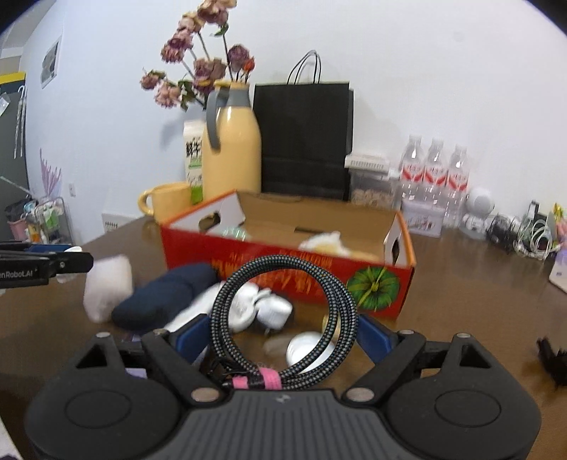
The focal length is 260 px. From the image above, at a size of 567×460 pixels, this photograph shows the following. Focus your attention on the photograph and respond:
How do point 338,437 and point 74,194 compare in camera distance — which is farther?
point 74,194

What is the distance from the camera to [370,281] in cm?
26.7

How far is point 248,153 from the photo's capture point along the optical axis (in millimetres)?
531

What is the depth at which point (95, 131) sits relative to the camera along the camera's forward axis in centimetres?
96.7

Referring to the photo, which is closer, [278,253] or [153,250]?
[278,253]

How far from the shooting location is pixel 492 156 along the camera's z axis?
0.506 meters

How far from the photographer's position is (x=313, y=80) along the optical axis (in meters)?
0.605

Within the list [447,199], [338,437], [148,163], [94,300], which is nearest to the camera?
[338,437]

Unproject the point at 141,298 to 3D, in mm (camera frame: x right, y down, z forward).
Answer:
(-140, 43, 230)

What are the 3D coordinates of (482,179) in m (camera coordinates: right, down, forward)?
(0.537, -0.205, 0.543)

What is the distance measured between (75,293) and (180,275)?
0.190m

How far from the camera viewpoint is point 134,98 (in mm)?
819

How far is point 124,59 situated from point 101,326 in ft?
3.882

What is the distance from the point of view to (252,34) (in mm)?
590

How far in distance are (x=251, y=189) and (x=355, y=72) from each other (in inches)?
16.88

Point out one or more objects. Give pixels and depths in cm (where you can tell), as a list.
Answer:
- coiled braided black-and-white cable [284,315]
- dark blue soft pouch [160,301]: 22.1 cm
- pink strap [271,379]

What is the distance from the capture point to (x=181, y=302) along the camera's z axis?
0.236m

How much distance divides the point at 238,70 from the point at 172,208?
0.363 m
